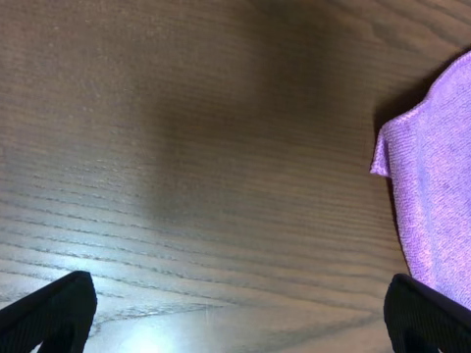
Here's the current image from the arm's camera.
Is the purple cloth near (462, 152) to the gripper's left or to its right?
right
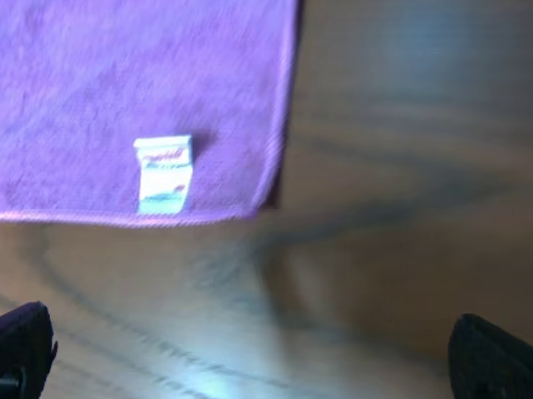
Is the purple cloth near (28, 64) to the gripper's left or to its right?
left
